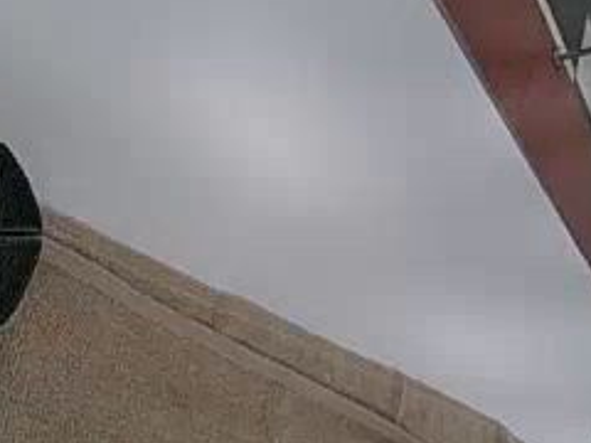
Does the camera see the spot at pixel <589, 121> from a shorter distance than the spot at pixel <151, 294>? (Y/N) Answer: N
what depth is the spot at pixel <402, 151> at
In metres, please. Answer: 0.426
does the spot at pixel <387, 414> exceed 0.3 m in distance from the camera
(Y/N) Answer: Y
